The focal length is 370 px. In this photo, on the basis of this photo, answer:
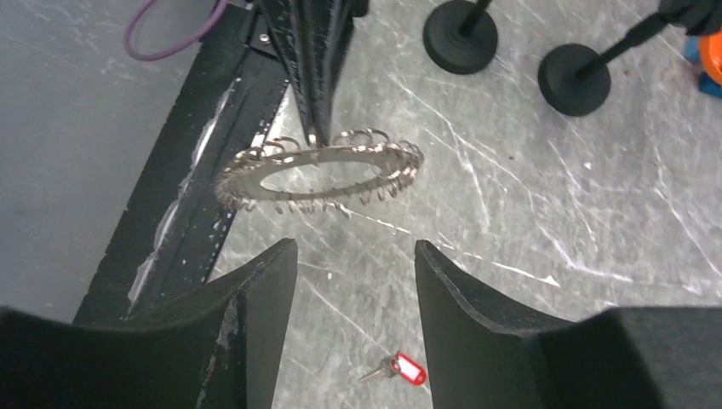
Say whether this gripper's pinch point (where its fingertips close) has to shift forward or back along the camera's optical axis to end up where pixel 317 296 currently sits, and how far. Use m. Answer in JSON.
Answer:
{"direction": "forward", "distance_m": 0.302}

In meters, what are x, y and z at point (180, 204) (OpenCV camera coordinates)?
(-0.225, 0.003, 0.441)

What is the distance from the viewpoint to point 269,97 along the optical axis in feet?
1.572

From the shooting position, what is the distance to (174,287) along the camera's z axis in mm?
429

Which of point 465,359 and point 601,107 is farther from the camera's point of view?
point 601,107

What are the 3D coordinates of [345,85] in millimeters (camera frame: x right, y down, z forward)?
(-30, -158, 498)

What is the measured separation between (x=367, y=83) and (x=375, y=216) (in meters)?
0.183

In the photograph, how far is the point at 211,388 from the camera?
2.78 inches

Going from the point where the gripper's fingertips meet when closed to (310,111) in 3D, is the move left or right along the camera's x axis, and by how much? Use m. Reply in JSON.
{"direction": "left", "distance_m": 0.023}

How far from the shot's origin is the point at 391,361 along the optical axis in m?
0.451

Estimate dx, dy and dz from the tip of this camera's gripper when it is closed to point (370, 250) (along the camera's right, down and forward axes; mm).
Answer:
(10, 41, 320)

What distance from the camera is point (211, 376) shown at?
7.0cm

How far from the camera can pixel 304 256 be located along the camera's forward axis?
456mm

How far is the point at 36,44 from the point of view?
1.466 feet

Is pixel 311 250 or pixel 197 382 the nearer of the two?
pixel 197 382

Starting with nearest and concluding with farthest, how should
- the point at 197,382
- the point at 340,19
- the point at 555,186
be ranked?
the point at 197,382 → the point at 340,19 → the point at 555,186

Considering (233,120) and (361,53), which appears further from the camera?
(361,53)

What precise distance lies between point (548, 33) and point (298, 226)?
0.469 meters

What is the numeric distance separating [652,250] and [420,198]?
1.146ft

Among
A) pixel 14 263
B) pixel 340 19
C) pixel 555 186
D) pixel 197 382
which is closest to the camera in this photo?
pixel 197 382

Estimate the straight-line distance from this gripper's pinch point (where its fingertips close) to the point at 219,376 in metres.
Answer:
0.081

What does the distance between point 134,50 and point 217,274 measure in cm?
28.3

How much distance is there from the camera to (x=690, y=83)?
578 mm

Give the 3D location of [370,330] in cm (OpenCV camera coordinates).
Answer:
(0.4, 15.7, 45.4)

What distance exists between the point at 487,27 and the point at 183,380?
573 millimetres

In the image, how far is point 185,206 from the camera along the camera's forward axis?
1.450 ft
